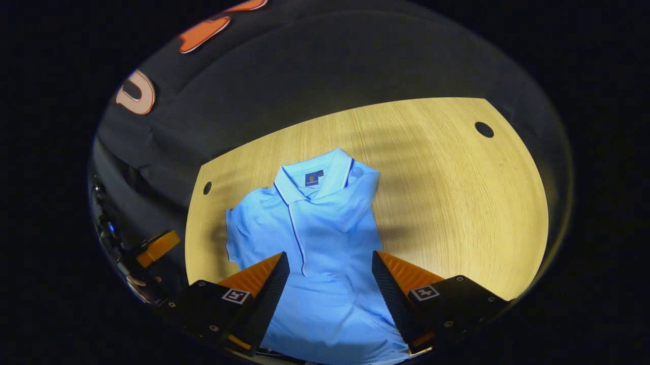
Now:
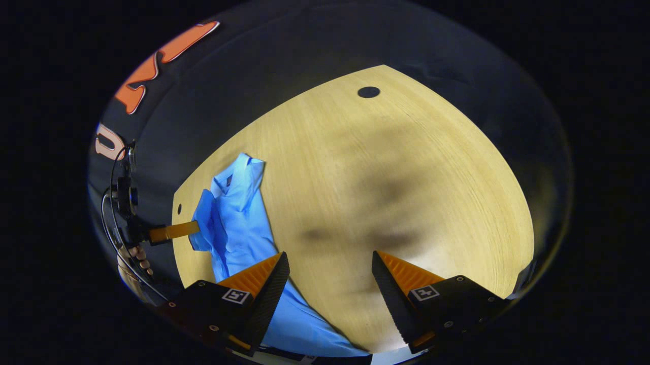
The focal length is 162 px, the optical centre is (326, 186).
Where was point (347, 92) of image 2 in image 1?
[464, 120]
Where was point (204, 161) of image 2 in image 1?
[259, 139]
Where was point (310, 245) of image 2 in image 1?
hidden
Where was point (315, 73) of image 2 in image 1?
[436, 86]
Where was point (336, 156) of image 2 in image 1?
[467, 194]
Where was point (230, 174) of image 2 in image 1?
[315, 171]
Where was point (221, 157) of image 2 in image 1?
[293, 142]
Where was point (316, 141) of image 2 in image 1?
[447, 169]
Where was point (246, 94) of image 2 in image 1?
[361, 76]
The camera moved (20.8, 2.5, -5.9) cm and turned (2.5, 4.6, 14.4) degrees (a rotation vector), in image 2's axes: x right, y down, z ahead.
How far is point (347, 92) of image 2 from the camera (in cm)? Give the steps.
Same point in image 1: (464, 120)
Lens distortion: too large to triangulate
Depth by eye: about 34.6 cm
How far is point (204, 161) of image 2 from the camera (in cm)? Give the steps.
Same point in image 1: (259, 139)
Lens distortion: too large to triangulate
Depth by eye: about 51.8 cm
